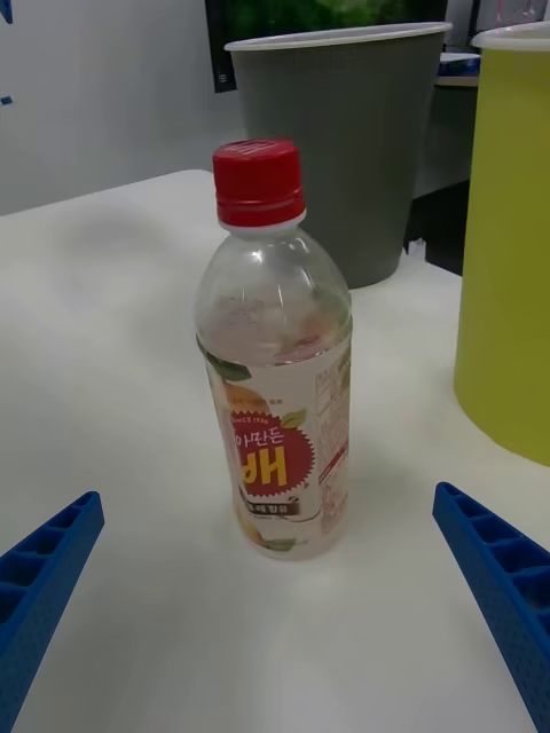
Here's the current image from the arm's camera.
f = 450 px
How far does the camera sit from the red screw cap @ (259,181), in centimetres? approximately 14.6 cm
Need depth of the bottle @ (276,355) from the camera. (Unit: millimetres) approximately 170 mm
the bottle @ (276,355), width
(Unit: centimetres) approximately 6.2 cm
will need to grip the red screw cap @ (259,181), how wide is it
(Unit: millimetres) approximately 29 mm
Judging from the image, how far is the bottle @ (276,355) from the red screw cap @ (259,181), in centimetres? approximately 6.1 cm
